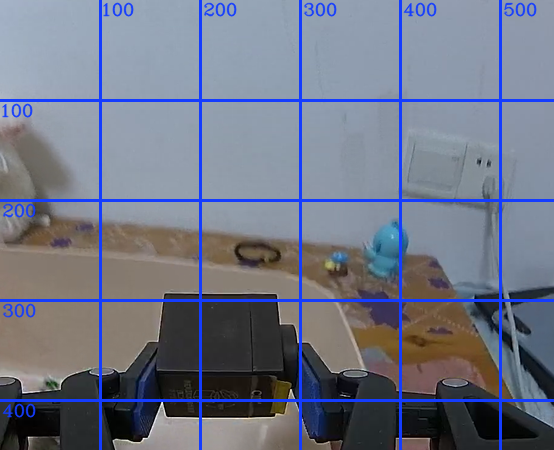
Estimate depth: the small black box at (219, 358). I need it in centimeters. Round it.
Around 12 centimetres.
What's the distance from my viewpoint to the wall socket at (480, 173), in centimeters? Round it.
About 60 centimetres from the camera.
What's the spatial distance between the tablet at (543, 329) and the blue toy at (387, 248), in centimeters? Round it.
Straight line: 26 centimetres.
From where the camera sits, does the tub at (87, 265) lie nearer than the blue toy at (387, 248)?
yes
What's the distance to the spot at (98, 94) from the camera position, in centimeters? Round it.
The camera is 56 centimetres from the spot at (98, 94).
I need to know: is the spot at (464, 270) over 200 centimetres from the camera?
no
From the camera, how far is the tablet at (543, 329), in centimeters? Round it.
Roughly 55 centimetres from the viewpoint.
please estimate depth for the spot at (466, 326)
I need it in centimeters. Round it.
About 49 centimetres.
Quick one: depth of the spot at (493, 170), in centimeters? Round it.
The camera is 60 centimetres from the spot at (493, 170).
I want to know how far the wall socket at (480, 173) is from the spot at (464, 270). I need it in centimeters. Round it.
Around 16 centimetres, point to point.
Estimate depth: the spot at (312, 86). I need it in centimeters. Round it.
56 centimetres.
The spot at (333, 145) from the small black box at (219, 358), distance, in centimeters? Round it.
Somewhere around 50 centimetres.
